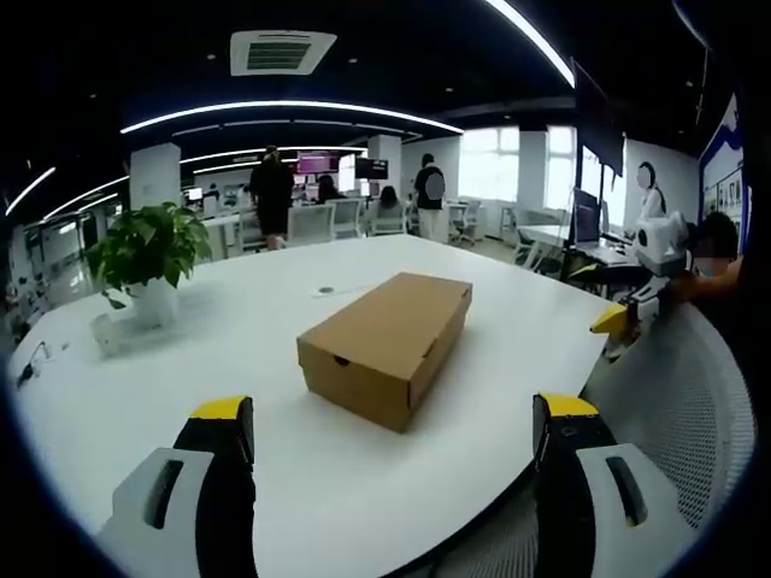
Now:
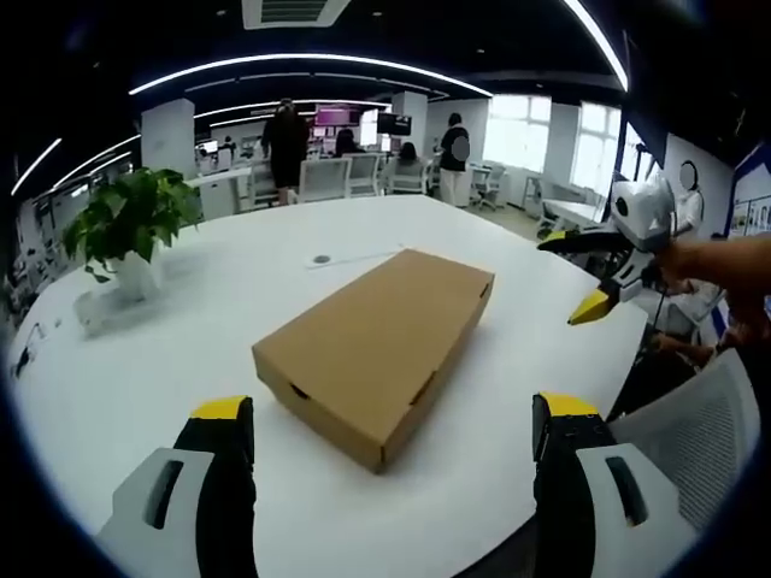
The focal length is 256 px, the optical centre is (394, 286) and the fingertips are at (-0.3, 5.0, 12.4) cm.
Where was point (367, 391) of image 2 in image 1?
[391, 352]
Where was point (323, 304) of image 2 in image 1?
[345, 309]
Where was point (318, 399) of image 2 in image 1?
[357, 361]
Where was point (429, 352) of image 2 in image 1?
[429, 327]
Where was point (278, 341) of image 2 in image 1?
[317, 333]
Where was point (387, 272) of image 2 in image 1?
[388, 288]
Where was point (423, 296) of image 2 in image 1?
[419, 300]
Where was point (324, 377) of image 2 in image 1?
[358, 349]
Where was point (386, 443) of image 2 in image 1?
[411, 380]
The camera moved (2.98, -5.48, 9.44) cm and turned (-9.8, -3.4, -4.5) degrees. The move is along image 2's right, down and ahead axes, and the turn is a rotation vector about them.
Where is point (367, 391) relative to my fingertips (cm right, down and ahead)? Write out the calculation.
Same point in image 1: (391, 352)
Lens distortion: small
With the camera's turn undone = (391, 352) rotated by (9.8, 3.4, 4.5) degrees = (403, 307)
Parallax in y = 307 - 391 = -84 px
Pixels from centre = 307 - 286 = 21 px
Depth = (focal length × move down - pixels from centre × move ahead) / parallax = (256 × (-5.48) - 21 × 9.44) / (-84) = (-1402.88 - 198.24) / (-84) = -1601.12 / (-84) = 19.1 cm
Right of the camera ≈ -2.1 cm
Down from the camera ≈ 8.4 cm
From the fingertips = (right, down, depth) - fingertips = (-2.1, 8.4, 19.1) - (-0.3, 5.0, 12.4) = (-1.8, 3.4, 6.7) cm
Between the fingers? no
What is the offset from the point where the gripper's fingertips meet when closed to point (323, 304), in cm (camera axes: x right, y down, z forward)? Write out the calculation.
Same point in image 1: (345, 309)
Lens distortion: small
With the camera's turn undone = (345, 309) rotated by (9.8, 3.4, 4.5) degrees = (361, 262)
Parallax in y = 262 - 304 = -42 px
Pixels from centre = 262 - 286 = -24 px
Depth = (focal length × move down - pixels from centre × move ahead) / parallax = (256 × (-5.48) - (-24) × 9.44) / (-42) = (-1402.88 - (-226.56)) / (-42) = -1176.32 / (-42) = 28.0 cm
Right of the camera ≈ -8.0 cm
Down from the camera ≈ 1.9 cm
From the fingertips = (right, down, depth) - fingertips = (-8.0, 1.9, 28.0) - (-0.3, 5.0, 12.4) = (-7.7, -3.1, 15.6) cm
Between the fingers? no
